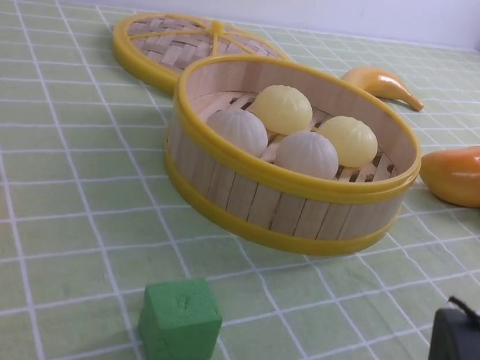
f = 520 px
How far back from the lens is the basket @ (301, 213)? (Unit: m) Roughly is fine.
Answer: about 0.38 metres
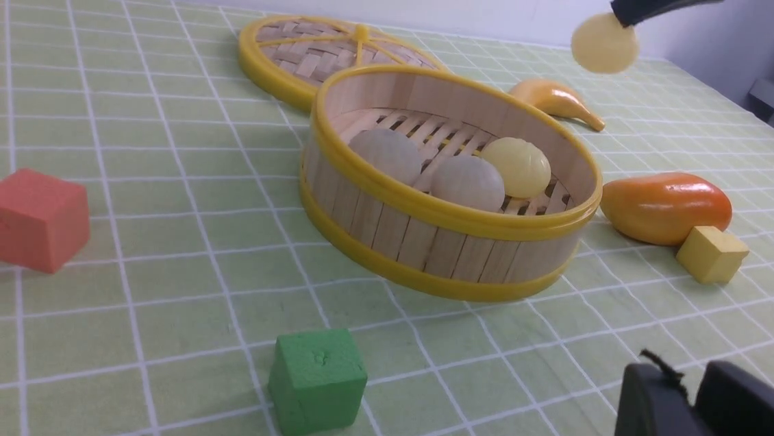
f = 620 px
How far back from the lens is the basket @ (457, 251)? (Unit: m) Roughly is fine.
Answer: about 0.38 metres
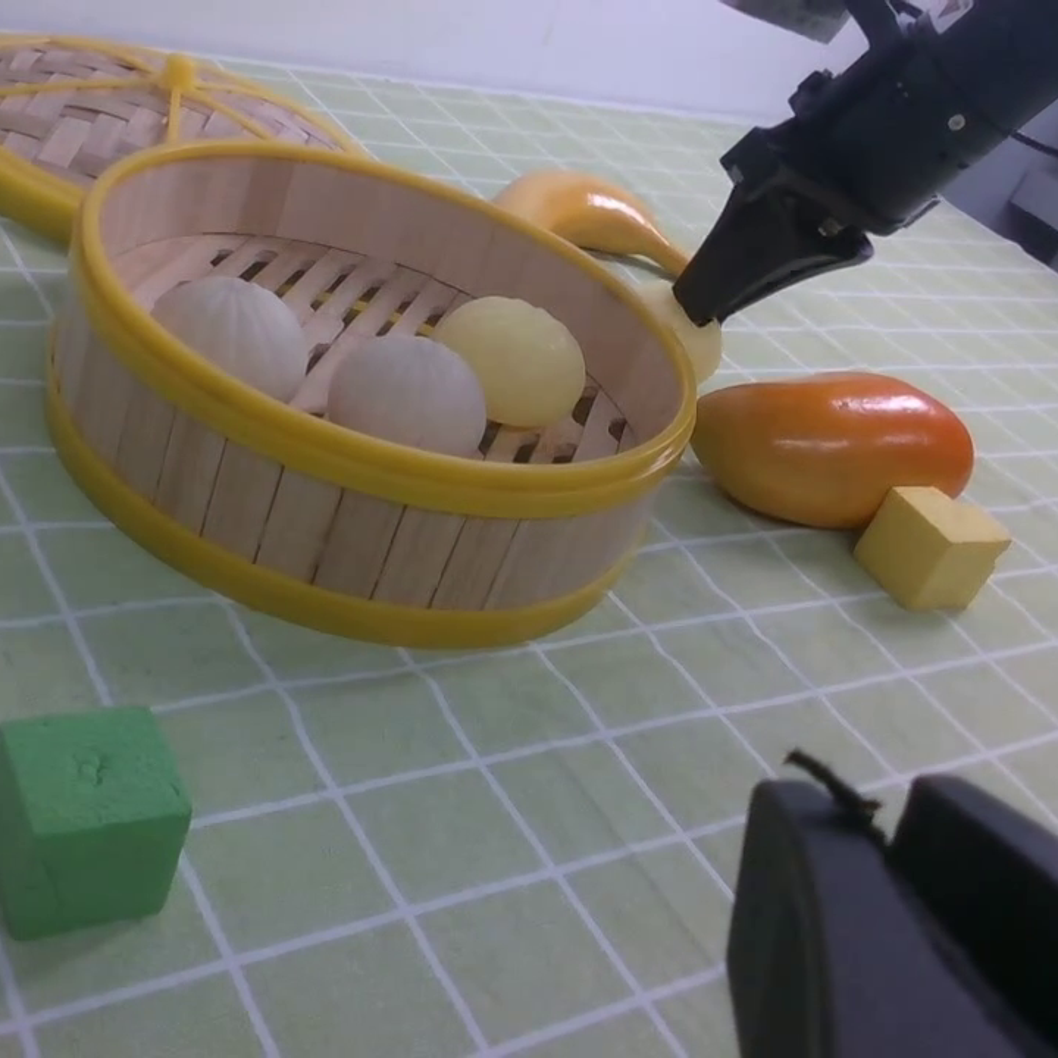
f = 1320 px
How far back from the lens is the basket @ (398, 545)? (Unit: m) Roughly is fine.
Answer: about 0.38 metres
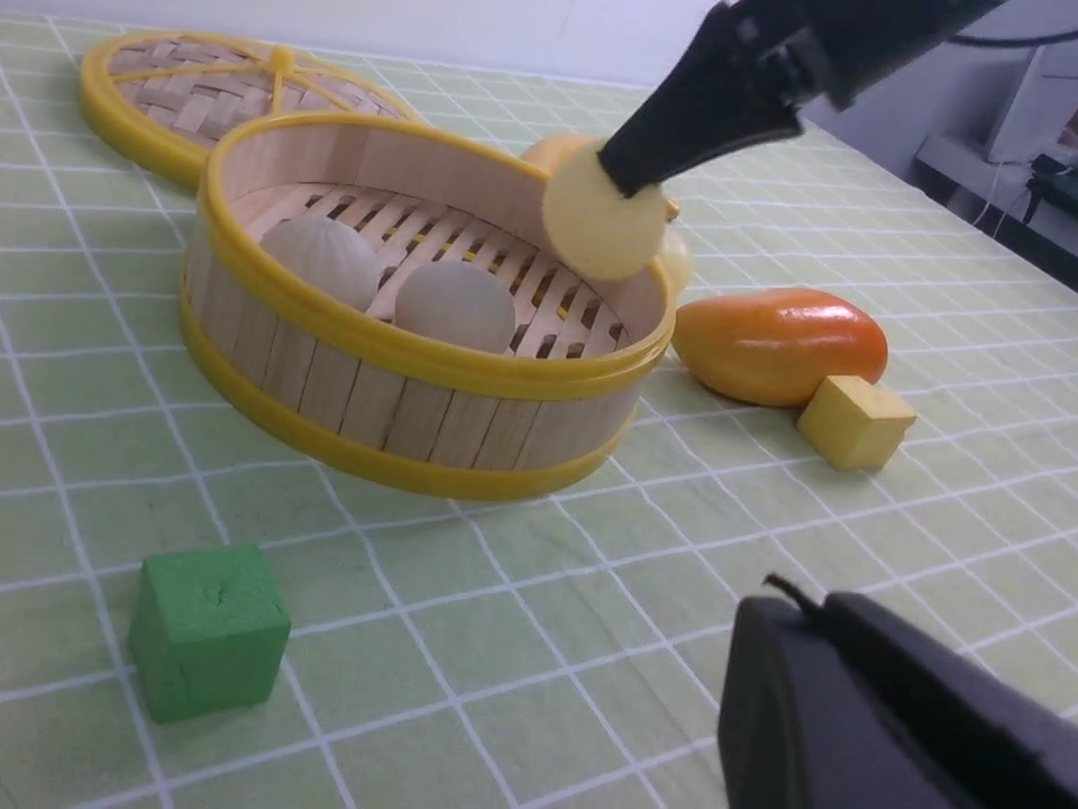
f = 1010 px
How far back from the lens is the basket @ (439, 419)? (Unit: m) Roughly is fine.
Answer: about 0.38 metres
